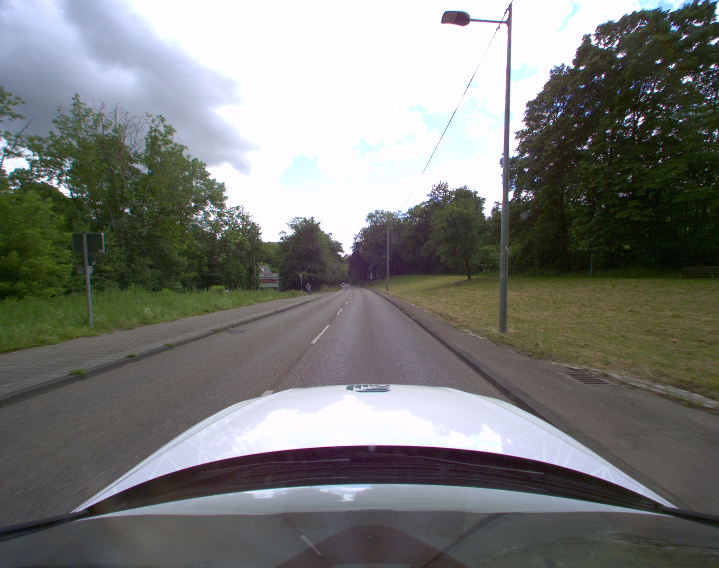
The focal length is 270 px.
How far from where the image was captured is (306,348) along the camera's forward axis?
635cm

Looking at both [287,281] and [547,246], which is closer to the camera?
[547,246]

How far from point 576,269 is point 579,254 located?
4.67 feet

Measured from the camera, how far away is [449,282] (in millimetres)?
31127

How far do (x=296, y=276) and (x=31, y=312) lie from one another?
119 ft

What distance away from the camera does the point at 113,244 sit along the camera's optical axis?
23.8m

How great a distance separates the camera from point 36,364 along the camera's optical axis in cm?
483

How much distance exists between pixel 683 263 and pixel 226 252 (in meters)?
62.3

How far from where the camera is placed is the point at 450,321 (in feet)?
31.4

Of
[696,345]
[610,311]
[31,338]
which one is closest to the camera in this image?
[696,345]

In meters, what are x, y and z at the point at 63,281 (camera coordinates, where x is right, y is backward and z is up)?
(-20.42, -18.22, 0.03)

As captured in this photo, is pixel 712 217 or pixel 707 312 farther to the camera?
pixel 712 217

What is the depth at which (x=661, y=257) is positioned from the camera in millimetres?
19241

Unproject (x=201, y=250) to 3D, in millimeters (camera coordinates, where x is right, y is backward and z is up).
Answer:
(-27908, -46043, 5336)

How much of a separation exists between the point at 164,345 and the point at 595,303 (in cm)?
1330

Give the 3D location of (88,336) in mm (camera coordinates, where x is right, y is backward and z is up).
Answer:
(-7451, -7258, -1450)

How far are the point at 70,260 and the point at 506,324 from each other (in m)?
29.7

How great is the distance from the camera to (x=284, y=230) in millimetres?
68335

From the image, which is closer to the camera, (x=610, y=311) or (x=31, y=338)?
(x=31, y=338)

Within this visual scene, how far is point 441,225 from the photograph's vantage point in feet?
98.9

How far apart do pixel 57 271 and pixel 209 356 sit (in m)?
20.2

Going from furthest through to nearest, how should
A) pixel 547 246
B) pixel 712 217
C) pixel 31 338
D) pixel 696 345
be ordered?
1. pixel 547 246
2. pixel 712 217
3. pixel 31 338
4. pixel 696 345

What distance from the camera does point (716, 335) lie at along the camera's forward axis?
17.4ft
